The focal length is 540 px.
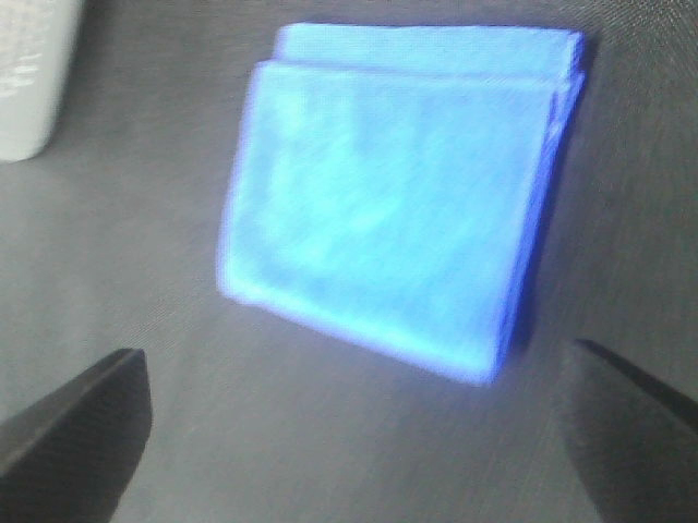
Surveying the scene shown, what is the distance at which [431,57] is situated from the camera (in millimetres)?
248

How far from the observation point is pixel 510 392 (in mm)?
247

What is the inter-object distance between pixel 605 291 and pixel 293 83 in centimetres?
17.9

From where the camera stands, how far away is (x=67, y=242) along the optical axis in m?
0.40

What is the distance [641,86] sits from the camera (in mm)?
218

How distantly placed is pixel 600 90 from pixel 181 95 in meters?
0.24

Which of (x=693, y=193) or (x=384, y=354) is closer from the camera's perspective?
(x=693, y=193)

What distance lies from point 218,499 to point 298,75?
25.7 centimetres

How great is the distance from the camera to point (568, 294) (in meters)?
0.23

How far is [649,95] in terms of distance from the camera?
21.7 centimetres

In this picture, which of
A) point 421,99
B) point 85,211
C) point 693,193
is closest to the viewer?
point 693,193

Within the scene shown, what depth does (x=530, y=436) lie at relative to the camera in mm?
244

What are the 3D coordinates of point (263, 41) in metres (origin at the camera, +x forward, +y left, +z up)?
(0.305, 0.048, 0.112)

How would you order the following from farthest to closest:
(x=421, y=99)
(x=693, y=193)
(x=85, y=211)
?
(x=85, y=211), (x=421, y=99), (x=693, y=193)

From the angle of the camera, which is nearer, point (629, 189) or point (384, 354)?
point (629, 189)

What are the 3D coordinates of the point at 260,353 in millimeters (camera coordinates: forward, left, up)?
(318, 52, -65)

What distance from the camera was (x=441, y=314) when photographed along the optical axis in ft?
0.80

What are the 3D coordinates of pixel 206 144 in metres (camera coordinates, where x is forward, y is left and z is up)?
(0.330, 0.086, 0.059)

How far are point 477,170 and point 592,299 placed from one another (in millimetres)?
72

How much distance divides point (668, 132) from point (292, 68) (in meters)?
0.17

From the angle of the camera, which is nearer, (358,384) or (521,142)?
(521,142)

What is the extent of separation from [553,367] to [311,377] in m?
0.13

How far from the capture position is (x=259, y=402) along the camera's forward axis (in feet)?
1.05
